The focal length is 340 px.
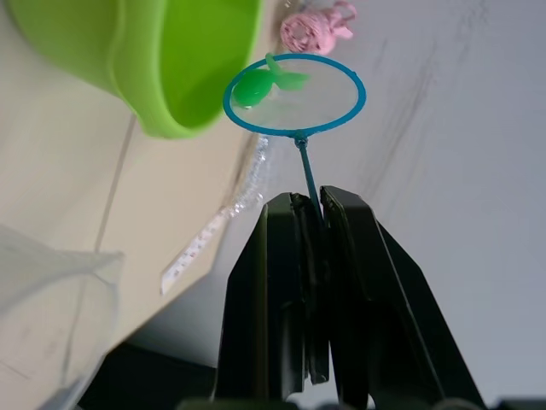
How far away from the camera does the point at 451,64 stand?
2.007 ft

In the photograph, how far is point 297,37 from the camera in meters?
0.519

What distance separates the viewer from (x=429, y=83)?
62.6 centimetres

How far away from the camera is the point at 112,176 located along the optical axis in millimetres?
317

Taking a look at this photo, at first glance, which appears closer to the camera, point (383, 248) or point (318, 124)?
point (383, 248)

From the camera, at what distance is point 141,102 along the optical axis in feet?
0.547

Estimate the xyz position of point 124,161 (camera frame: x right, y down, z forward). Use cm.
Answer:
(-14.5, -3.8, 32.6)

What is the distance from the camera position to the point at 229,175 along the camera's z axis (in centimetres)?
63.8

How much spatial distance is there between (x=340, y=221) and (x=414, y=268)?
17 millimetres

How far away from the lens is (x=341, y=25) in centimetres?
58.5

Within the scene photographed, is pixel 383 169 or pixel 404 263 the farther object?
pixel 383 169

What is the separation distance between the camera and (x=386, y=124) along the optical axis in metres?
0.656

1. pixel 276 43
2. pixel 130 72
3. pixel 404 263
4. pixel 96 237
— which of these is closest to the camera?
pixel 404 263

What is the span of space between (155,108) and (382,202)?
1.936ft

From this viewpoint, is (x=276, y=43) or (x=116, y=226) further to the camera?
(x=276, y=43)

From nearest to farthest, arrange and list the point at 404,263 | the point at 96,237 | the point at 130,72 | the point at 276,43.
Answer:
1. the point at 404,263
2. the point at 130,72
3. the point at 96,237
4. the point at 276,43

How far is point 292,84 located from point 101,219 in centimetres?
24.2

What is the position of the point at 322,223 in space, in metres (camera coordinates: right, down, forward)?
(0.011, 0.005, 0.079)

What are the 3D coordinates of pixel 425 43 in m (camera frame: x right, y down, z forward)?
(0.278, -0.289, 0.613)

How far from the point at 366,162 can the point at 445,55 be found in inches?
9.38

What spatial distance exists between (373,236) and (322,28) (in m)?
0.563

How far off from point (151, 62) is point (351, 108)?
0.332 feet

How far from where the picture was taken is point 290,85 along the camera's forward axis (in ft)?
0.631
